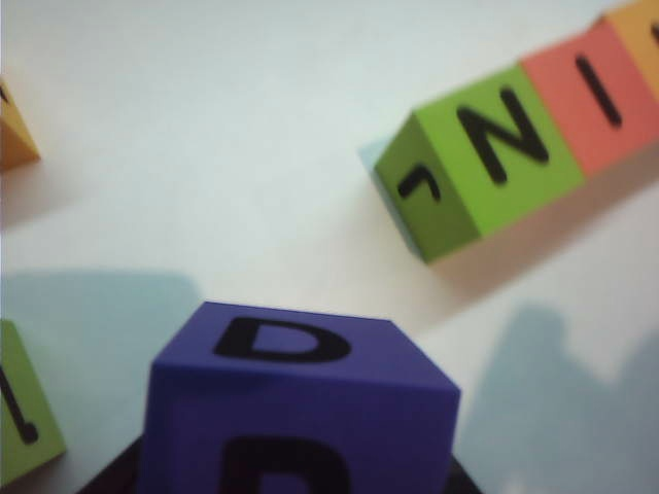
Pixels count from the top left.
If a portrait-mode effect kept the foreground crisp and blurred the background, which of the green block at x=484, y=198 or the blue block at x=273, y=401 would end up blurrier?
The green block
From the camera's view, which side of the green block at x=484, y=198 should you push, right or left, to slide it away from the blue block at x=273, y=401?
Left
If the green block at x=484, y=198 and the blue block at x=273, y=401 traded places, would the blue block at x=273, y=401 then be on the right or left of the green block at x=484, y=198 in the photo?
Right
